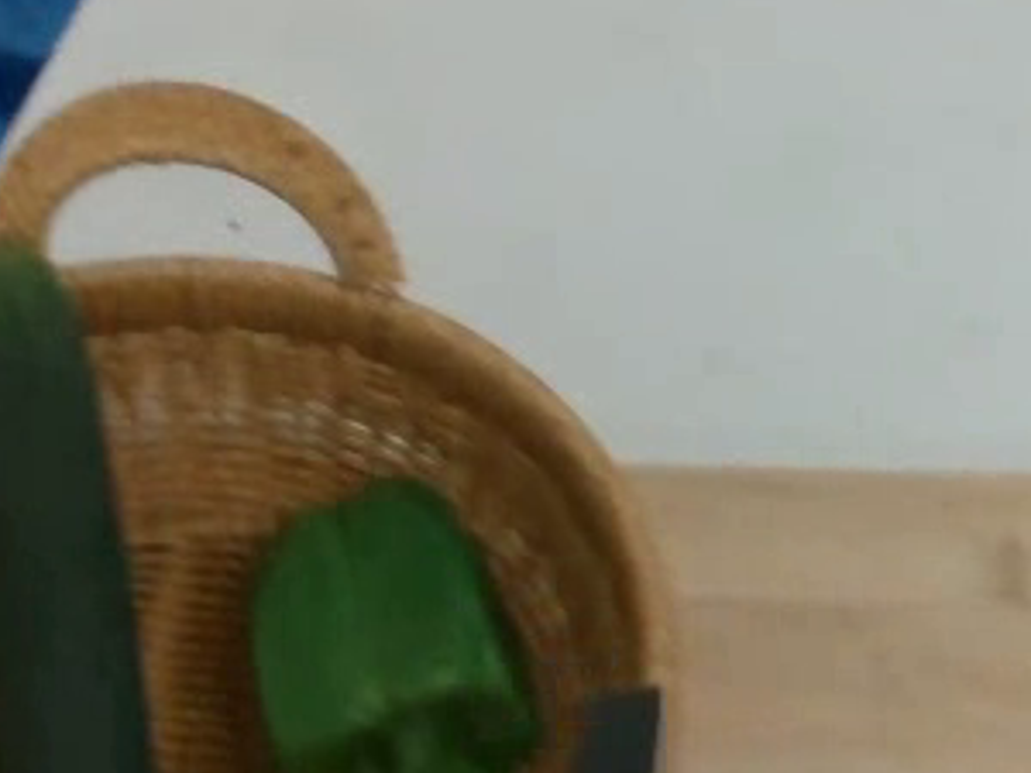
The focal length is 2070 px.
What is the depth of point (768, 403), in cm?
65.8
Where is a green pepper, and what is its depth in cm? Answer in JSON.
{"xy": [400, 706], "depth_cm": 50.3}
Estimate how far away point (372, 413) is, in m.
0.582
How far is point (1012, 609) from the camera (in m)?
0.608
